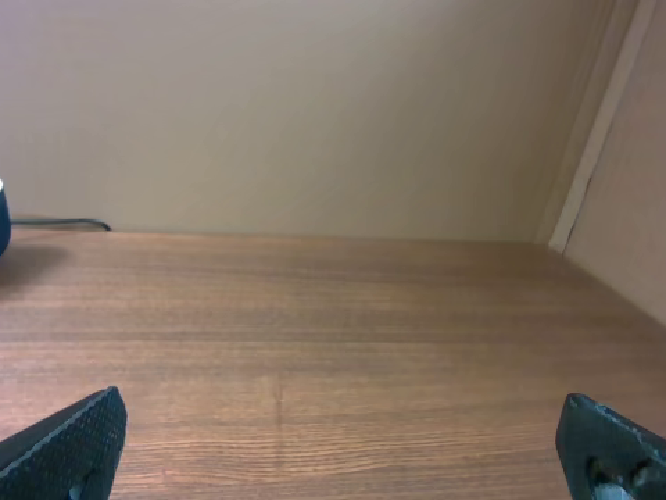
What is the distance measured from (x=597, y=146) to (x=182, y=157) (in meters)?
0.60

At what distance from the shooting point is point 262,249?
1.939ft

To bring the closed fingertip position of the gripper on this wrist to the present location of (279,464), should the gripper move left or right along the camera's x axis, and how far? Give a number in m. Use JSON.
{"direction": "left", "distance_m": 0.037}

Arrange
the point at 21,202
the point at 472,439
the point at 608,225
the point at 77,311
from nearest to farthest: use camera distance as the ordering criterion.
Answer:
the point at 472,439 → the point at 77,311 → the point at 21,202 → the point at 608,225

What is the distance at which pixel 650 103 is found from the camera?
1.945 ft

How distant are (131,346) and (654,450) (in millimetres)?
394

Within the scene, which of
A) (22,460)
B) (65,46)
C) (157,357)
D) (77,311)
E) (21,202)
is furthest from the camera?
(21,202)

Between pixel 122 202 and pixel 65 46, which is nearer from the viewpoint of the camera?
pixel 65 46

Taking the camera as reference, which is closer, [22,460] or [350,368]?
[22,460]

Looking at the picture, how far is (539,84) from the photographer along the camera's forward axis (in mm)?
620

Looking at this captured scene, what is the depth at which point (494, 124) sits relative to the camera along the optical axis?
633 millimetres

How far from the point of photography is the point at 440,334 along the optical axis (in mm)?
463

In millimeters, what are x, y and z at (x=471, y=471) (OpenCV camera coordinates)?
(97, 155, 313)

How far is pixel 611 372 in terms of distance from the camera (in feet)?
1.45

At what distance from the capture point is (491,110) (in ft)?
2.05

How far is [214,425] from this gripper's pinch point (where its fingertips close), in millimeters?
260

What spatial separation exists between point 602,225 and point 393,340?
1.393 ft

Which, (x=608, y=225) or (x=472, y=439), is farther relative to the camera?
(x=608, y=225)

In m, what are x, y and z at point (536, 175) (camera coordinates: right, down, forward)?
(0.313, -0.114, 0.684)

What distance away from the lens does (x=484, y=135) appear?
25.11 inches

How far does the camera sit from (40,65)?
1.624ft

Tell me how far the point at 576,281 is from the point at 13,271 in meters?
0.69

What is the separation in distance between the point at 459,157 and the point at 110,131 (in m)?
0.46

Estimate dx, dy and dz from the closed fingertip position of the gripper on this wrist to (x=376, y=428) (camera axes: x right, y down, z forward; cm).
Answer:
(3.2, 10.0, 24.4)

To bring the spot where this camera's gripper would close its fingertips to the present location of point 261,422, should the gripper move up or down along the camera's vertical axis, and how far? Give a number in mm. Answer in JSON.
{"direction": "down", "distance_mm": 92}

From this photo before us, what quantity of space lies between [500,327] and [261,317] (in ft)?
0.85

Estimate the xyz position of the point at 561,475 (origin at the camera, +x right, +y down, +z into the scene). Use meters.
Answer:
(0.164, 0.162, 0.319)
